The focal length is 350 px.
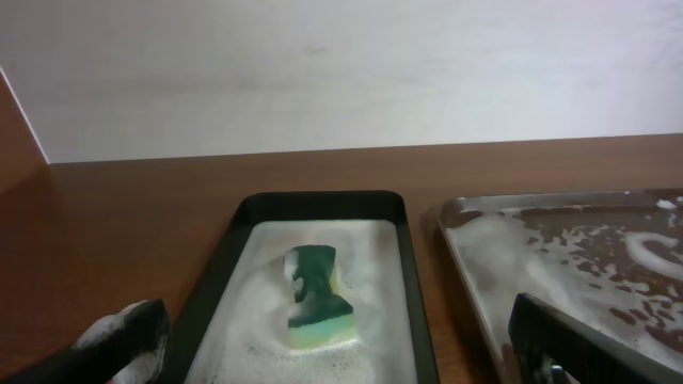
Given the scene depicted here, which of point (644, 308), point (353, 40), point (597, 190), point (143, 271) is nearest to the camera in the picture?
point (644, 308)

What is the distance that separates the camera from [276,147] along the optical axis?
0.631m

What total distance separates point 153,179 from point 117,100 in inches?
6.26

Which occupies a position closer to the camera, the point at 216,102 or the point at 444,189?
the point at 444,189

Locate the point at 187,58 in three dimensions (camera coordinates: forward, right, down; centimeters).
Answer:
(55.6, -25.0, -21.8)

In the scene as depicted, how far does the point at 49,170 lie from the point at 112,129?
0.457 ft

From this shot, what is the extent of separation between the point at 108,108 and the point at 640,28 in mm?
879

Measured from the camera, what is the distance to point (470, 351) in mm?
270

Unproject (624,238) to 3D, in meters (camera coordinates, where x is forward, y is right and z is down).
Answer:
(0.373, 0.308, 0.049)

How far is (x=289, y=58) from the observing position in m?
0.556

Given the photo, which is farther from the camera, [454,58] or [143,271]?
[454,58]

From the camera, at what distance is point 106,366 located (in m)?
0.071

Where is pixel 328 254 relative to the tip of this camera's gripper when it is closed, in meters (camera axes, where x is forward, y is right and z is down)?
(0.232, -0.012, 0.024)

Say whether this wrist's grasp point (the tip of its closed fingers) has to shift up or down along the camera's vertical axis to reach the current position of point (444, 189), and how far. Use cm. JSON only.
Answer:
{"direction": "up", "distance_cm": 3.9}

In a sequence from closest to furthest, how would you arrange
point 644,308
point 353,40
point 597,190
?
point 644,308 < point 597,190 < point 353,40

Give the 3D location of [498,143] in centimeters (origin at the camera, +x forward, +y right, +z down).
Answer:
(62.2, 28.2, -9.0)

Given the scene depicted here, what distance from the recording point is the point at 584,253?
35.5 centimetres

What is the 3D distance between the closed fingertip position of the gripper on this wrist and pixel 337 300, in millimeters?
194

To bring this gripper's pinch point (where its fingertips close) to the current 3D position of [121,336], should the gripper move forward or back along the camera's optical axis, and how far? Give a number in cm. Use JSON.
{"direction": "back", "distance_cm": 2.0}

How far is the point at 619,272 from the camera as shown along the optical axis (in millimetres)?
330

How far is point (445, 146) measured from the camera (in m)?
0.620

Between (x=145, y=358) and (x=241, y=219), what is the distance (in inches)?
13.07

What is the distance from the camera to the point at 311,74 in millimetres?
568

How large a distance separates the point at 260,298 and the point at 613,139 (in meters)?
0.662

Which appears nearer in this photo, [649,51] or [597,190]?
[597,190]

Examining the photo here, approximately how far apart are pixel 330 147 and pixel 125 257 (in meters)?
0.364

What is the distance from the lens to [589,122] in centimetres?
60.7
